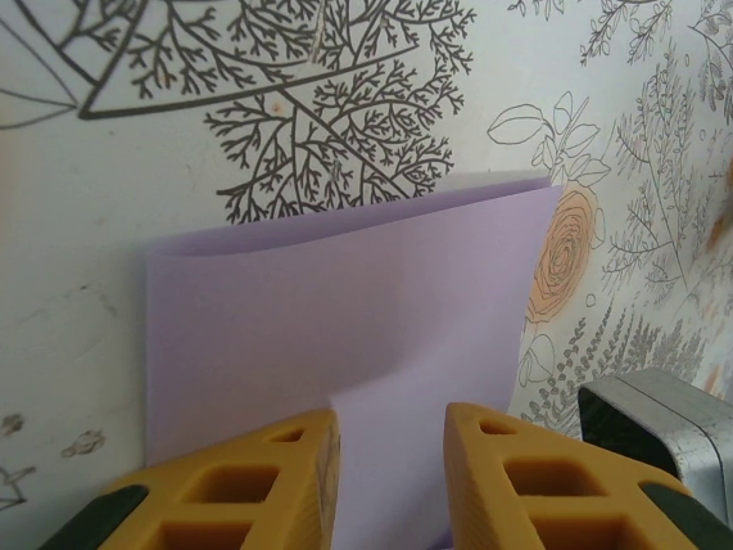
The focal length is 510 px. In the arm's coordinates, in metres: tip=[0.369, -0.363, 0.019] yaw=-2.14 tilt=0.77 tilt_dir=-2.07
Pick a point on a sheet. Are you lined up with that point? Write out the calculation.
Sheet: at (348, 306)
Going straight down, the gripper lands at: (364, 411)
Gap right in the picture ~ -0.003 m
Gap up in the picture ~ 0.024 m
Picture right, in the arm's axes = (cos(yaw), sin(yaw)) = (cos(-2.14), sin(-2.14)) = (-0.539, -0.842)
Picture up, in the arm's axes = (-sin(yaw), cos(yaw)) = (0.842, -0.539)
Move = gap right * picture right + gap up * picture up = -0.003 * (-0.539, -0.842) + 0.024 * (0.842, -0.539) = (0.022, -0.010) m
Goal = tip + move = (0.369, -0.363) + (0.022, -0.010) = (0.391, -0.373) m
Length of the move = sqrt(0.022**2 + (-0.010)**2) = 0.024 m
Lined up (within 0.02 m)? 0.024 >= 0.02, so no
